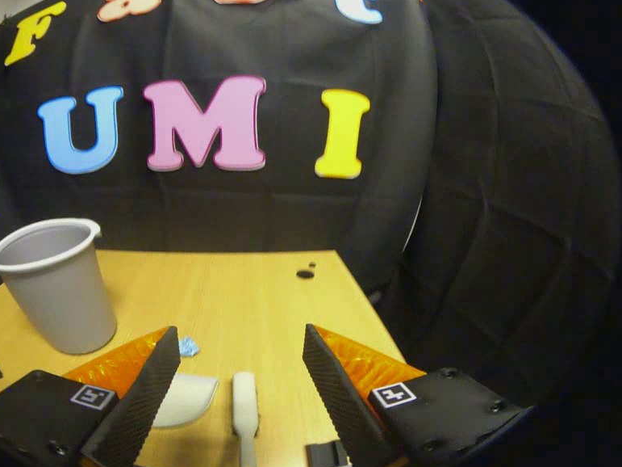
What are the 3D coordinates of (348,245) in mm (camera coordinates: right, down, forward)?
(148, 51, 988)

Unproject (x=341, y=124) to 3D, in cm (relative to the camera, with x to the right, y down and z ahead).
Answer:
(11.7, -38.4, 75.4)

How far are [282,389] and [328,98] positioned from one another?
2.759ft

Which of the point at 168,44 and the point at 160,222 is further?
the point at 160,222

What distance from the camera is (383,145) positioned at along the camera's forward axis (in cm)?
83.4

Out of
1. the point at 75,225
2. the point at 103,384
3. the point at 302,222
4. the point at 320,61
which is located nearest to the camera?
the point at 103,384

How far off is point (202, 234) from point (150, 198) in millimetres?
218

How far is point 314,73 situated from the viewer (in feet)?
2.14

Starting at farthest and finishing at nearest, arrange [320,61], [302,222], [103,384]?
[302,222]
[320,61]
[103,384]

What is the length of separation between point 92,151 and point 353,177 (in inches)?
33.89

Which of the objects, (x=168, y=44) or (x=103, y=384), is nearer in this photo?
(x=103, y=384)

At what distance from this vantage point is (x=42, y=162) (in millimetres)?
467

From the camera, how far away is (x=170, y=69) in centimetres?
50.9

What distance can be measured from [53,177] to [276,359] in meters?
0.92

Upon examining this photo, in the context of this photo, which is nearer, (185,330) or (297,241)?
(185,330)

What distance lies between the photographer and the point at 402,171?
90.7 centimetres

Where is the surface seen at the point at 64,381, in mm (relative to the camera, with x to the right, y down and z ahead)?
(-81, 65, 45)

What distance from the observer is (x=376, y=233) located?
1.00 m

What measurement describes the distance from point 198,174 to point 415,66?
0.93 m

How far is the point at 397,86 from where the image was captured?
2.465 ft

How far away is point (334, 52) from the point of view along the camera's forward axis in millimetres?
638

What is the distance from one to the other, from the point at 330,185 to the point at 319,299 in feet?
1.36

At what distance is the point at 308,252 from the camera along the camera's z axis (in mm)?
943
